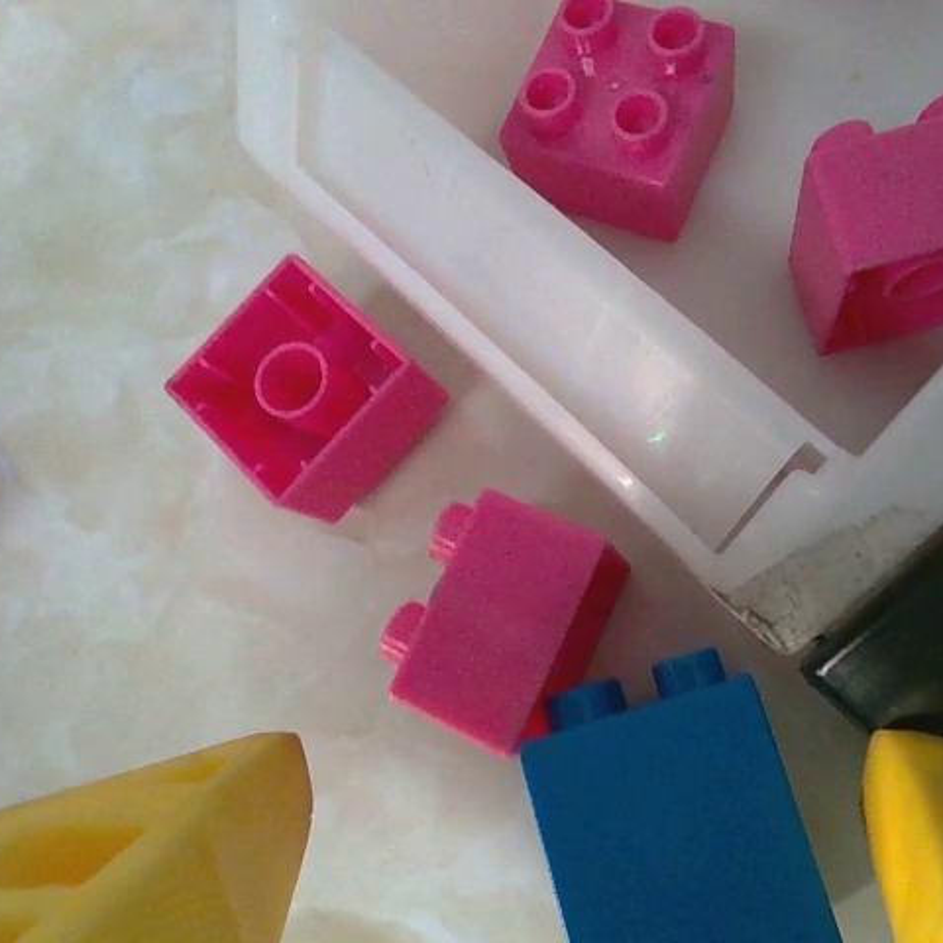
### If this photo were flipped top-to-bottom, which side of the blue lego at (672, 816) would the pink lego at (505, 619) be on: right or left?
left

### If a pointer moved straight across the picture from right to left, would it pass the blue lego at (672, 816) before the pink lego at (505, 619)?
yes

